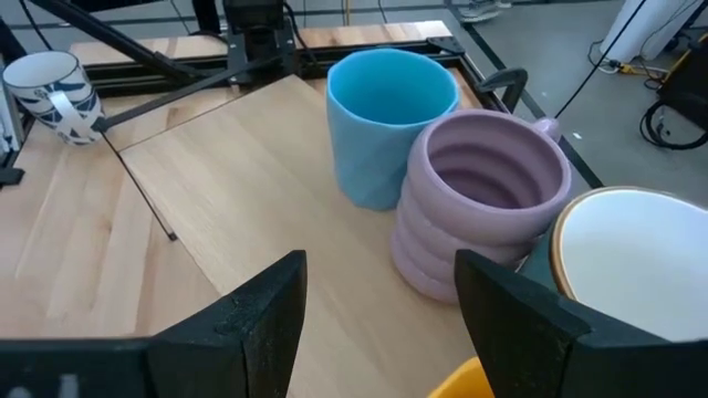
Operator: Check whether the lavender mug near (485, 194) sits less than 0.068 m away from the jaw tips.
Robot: no
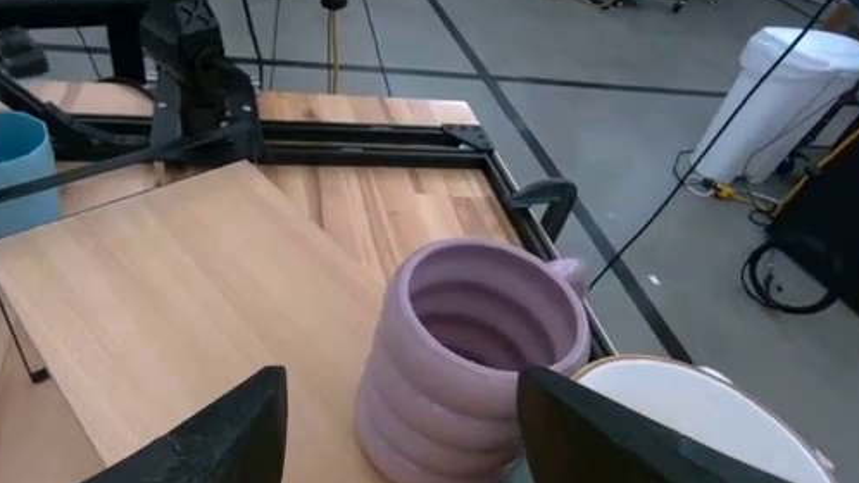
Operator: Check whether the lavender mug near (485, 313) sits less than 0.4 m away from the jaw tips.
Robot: yes
